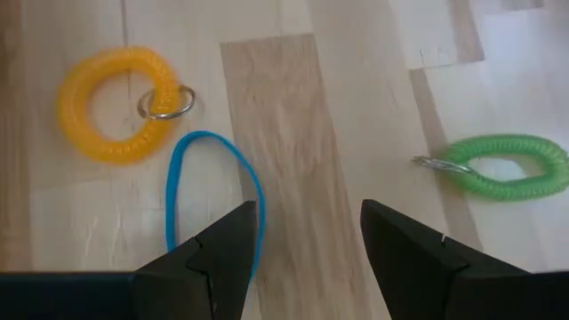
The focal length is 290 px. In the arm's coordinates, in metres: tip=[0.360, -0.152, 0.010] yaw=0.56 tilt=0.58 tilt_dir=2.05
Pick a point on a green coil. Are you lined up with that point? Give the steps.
Green coil: at (507, 166)
Going straight down, the gripper lands at: (307, 215)
Error right in the image ~ 0.097 m
Error up in the image ~ 0.023 m
Image right, in the arm's axes = (cos(yaw), sin(yaw)) = (cos(0.56), sin(0.56)) = (0.847, 0.531)
Image up, in the arm's axes = (-sin(yaw), cos(yaw)) = (-0.531, 0.847)
Move = error right * image right + error up * image up = 0.097 * (0.847, 0.531) + 0.023 * (-0.531, 0.847) = (0.070, 0.071) m
New position = tip + move = (0.360, -0.152) + (0.070, 0.071) = (0.430, -0.081) m
Length of the move = sqrt(0.070**2 + 0.071**2) = 0.100 m
Lined up (within 0.02 m)? 0.100 >= 0.02, so no
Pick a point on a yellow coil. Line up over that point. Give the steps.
Yellow coil: at (116, 116)
Going straight down, the gripper lands at: (307, 215)
Error right in the image ~ -0.084 m
Error up in the image ~ 0.042 m
Image right, in the arm's axes = (cos(yaw), sin(yaw)) = (cos(0.56), sin(0.56)) = (0.847, 0.531)
Image up, in the arm's axes = (-sin(yaw), cos(yaw)) = (-0.531, 0.847)
Move = error right * image right + error up * image up = -0.084 * (0.847, 0.531) + 0.042 * (-0.531, 0.847) = (-0.093, -0.009) m
New position = tip + move = (0.360, -0.152) + (-0.093, -0.009) = (0.267, -0.161) m
Length of the move = sqrt((-0.093)**2 + (-0.009)**2) = 0.093 m
Lined up before the move (within 0.02 m)? 0.093 >= 0.02, so no
